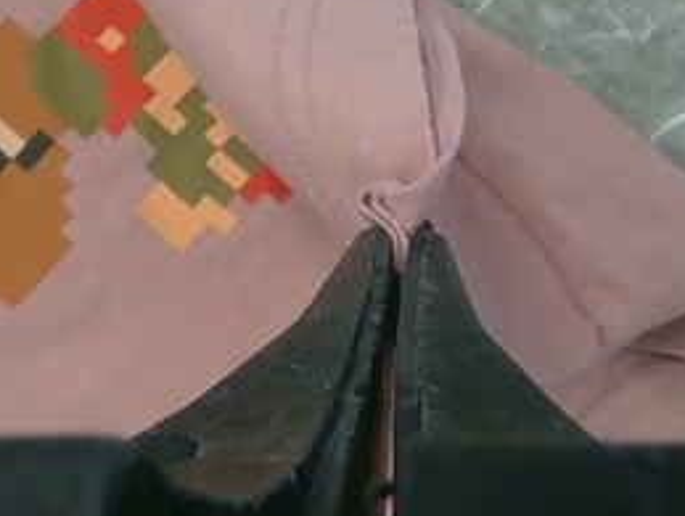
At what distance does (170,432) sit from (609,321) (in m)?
0.262

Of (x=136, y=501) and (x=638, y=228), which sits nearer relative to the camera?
(x=136, y=501)

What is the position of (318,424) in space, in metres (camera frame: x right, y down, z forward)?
(-0.002, 0.013, 0.084)

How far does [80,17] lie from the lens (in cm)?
35.4

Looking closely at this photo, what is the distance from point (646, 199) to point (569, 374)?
6.2cm

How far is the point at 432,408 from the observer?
0.086 metres

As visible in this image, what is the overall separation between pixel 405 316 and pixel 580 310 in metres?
0.233

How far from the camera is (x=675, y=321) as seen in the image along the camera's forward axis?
0.338 m

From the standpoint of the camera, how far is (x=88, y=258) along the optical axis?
0.347 metres

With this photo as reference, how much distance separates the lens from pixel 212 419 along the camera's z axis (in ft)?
0.283

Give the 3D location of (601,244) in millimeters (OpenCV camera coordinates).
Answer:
(83, -4, 331)

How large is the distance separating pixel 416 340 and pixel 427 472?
0.223ft

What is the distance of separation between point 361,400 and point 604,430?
26.3cm

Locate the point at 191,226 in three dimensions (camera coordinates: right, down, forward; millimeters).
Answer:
(-49, -11, 348)

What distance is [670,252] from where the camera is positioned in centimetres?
33.1

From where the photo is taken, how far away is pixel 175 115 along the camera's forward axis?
0.351 metres

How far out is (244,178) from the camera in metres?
0.351

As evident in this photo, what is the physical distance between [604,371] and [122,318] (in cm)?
15.6

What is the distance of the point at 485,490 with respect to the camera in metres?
0.034

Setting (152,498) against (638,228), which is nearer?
(152,498)
